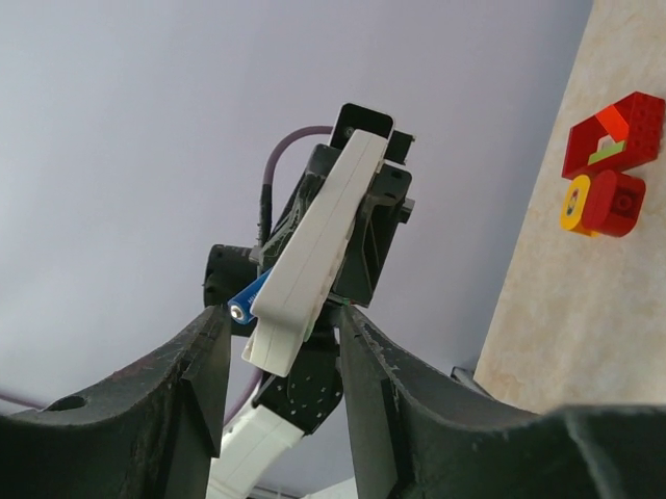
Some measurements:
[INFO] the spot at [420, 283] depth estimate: 0.73 meters
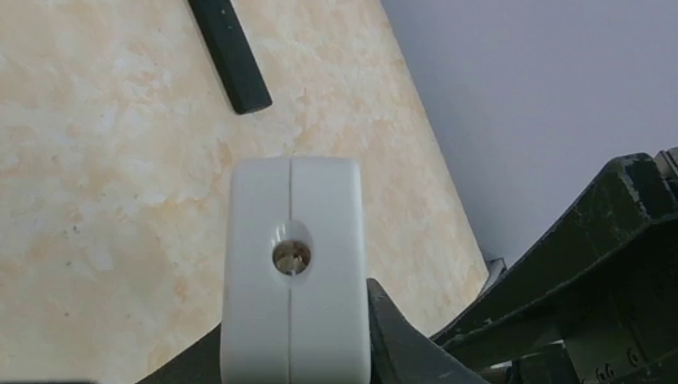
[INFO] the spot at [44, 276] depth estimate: 0.27 meters
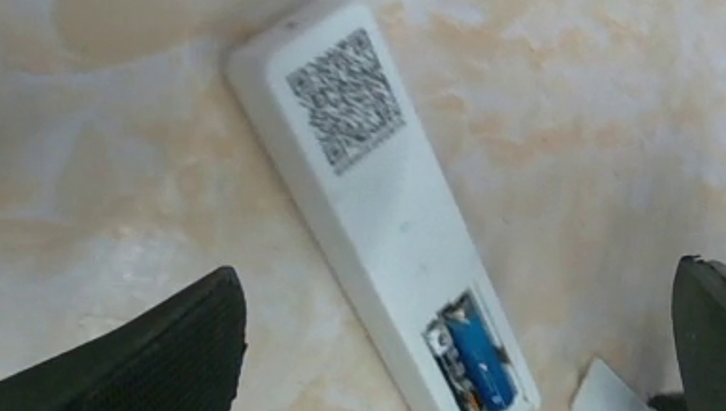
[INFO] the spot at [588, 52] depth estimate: 0.29 meters
